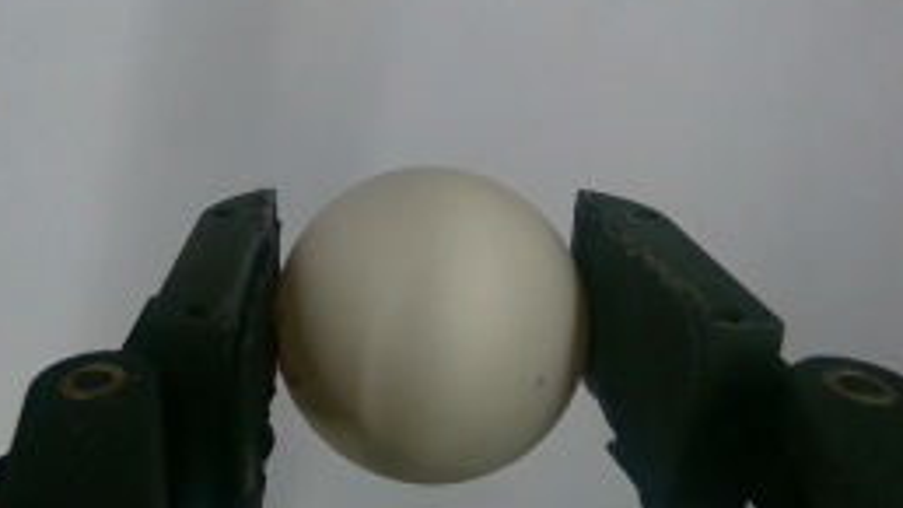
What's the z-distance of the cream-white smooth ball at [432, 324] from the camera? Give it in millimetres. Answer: 75 millimetres, roughly.
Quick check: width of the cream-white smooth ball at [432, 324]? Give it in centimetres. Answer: Something like 3.5 centimetres.
